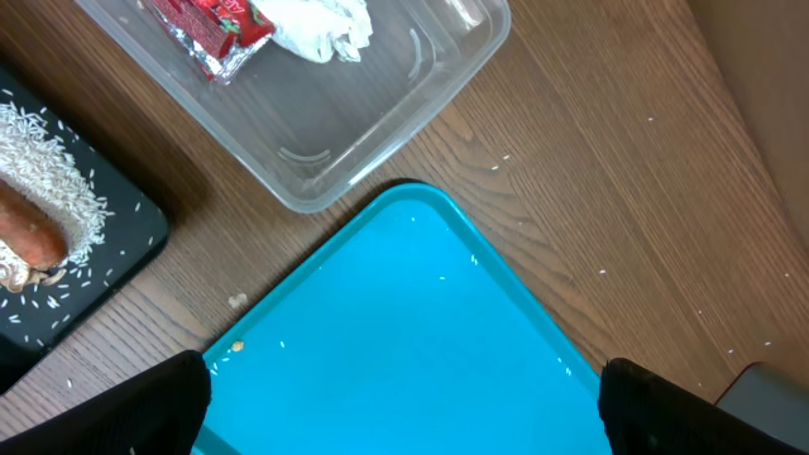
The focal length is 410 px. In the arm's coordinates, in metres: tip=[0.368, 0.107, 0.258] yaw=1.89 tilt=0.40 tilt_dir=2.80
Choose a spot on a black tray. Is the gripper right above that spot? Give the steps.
Black tray: at (135, 228)
Spot straight below the gripper: (326, 227)
Error right in the picture ≈ -0.139 m
Error up in the picture ≈ 0.004 m
Picture right, in the arm's axes = (cos(yaw), sin(yaw)) = (cos(1.89), sin(1.89)) = (-0.314, 0.949)
Picture up, in the arm's axes = (-sin(yaw), cos(yaw)) = (-0.949, -0.314)
Move = error right · picture right + error up · picture up = -0.139 · (-0.314, 0.949) + 0.004 · (-0.949, -0.314) = (0.040, -0.133) m
Target = tip + move = (0.368, 0.107) + (0.040, -0.133) = (0.408, -0.026) m
Length of the move = √(0.040² + (-0.133)²) = 0.139 m
Lined up (within 0.02 m)? 0.139 ≥ 0.02, so no
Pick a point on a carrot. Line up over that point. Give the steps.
Carrot: at (32, 235)
Spot straight below the gripper: (326, 227)
Error right in the picture ≈ -0.200 m
Error up in the picture ≈ 0.002 m
Picture right, in the arm's axes = (cos(yaw), sin(yaw)) = (cos(1.89), sin(1.89)) = (-0.314, 0.949)
Picture up, in the arm's axes = (-sin(yaw), cos(yaw)) = (-0.949, -0.314)
Move = error right · picture right + error up · picture up = -0.200 · (-0.314, 0.949) + 0.002 · (-0.949, -0.314) = (0.061, -0.190) m
Target = tip + move = (0.368, 0.107) + (0.061, -0.190) = (0.429, -0.083) m
Length of the move = √(0.061² + (-0.190)²) = 0.200 m
Lined up to begin with (within 0.02 m)? 0.200 ≥ 0.02, so no
